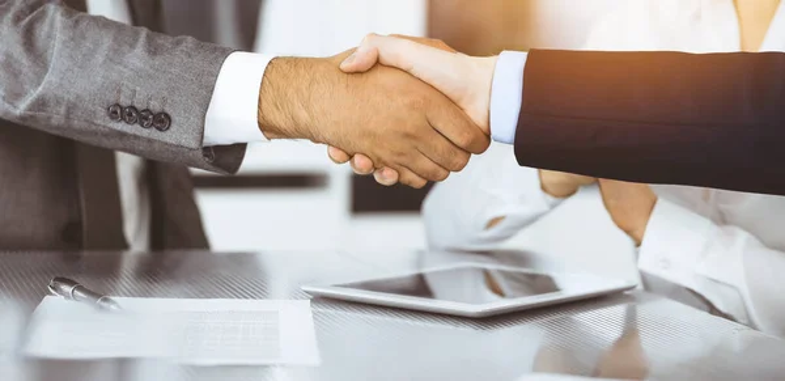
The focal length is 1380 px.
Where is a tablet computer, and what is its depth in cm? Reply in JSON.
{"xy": [472, 290], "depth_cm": 117.9}
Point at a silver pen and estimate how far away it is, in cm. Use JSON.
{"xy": [81, 293], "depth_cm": 110.0}
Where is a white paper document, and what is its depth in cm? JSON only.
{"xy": [178, 330], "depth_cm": 103.0}
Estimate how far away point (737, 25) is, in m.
1.461
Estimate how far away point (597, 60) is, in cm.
119.9
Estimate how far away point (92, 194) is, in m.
1.463
